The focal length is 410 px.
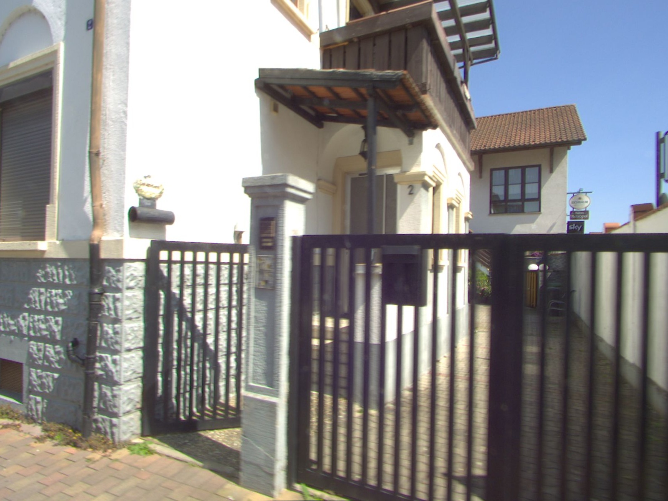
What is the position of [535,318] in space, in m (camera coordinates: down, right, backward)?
(2.11, 6.40, -13.43)

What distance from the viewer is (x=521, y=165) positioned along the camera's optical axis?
66.2 ft

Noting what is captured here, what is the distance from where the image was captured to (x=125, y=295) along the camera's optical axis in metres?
3.10

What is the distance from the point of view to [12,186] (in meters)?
4.10

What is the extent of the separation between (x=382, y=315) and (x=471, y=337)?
239 inches

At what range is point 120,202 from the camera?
10.5ft

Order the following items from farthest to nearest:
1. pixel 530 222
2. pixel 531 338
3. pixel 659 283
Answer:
pixel 530 222 → pixel 531 338 → pixel 659 283

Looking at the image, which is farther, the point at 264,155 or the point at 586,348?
the point at 586,348

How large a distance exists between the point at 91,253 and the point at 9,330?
1371 mm

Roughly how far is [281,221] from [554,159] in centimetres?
2019

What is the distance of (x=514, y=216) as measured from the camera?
66.3ft

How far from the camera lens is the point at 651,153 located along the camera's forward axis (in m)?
5.70

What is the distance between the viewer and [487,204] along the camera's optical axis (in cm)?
2078

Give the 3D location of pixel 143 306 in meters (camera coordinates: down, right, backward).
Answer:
(0.44, -1.54, -3.22)

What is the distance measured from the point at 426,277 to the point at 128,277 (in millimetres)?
2257

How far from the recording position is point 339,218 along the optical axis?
6.60 meters

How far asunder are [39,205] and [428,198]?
15.1 ft

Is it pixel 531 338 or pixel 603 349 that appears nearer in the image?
pixel 603 349

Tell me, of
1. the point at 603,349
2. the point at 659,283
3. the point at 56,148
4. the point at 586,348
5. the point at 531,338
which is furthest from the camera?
the point at 531,338

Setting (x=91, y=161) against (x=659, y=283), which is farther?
(x=91, y=161)

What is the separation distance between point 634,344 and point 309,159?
504 centimetres

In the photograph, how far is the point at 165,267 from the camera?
3415 mm

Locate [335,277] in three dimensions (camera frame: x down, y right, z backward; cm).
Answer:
(16, 1, -245)
